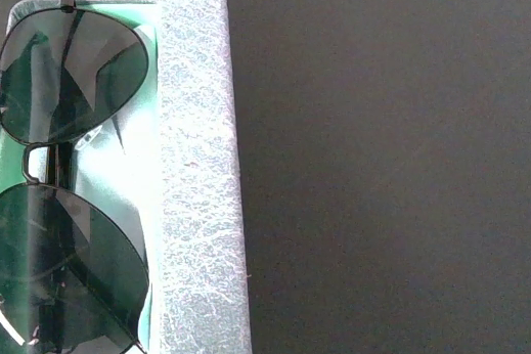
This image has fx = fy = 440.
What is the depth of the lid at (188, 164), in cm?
8.9
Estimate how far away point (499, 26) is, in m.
0.210
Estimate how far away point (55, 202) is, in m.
0.144
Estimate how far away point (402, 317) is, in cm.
17.2
